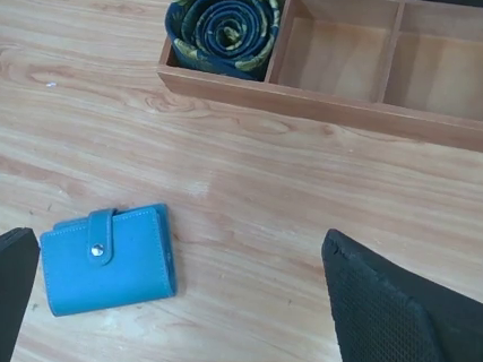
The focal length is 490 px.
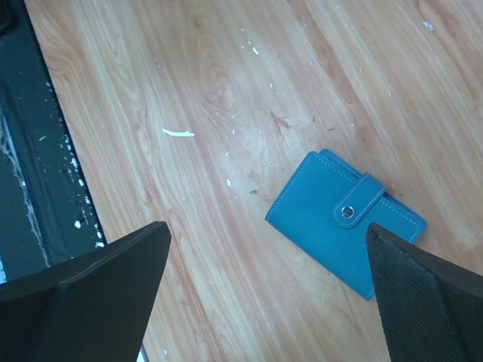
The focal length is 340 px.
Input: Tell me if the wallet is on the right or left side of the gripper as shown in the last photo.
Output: right
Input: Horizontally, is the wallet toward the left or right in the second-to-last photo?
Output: left
